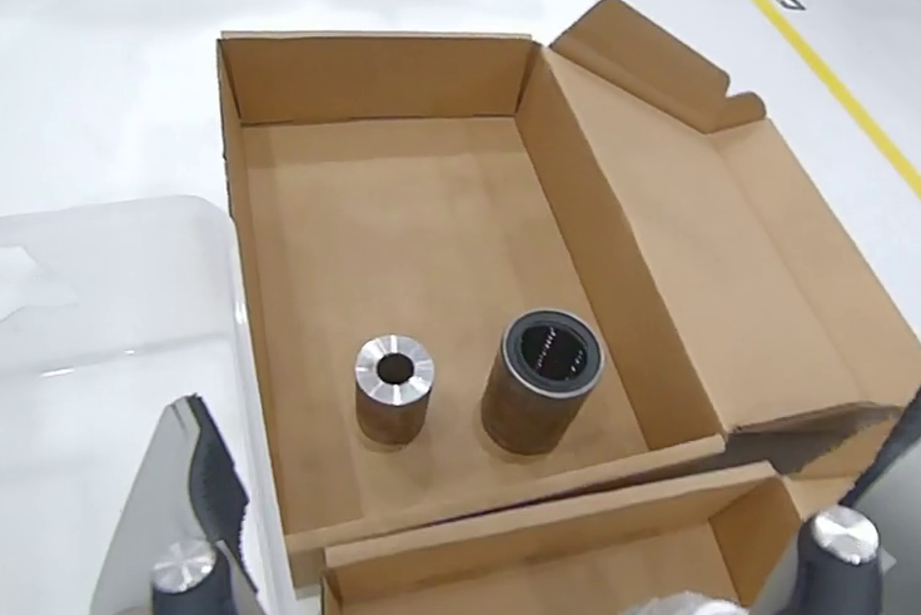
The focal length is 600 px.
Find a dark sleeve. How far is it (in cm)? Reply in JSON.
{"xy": [538, 398], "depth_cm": 28.5}
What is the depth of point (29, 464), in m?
0.282
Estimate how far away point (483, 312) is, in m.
0.379
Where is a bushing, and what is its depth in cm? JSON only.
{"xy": [393, 391], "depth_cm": 28.7}
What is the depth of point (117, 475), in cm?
28.9
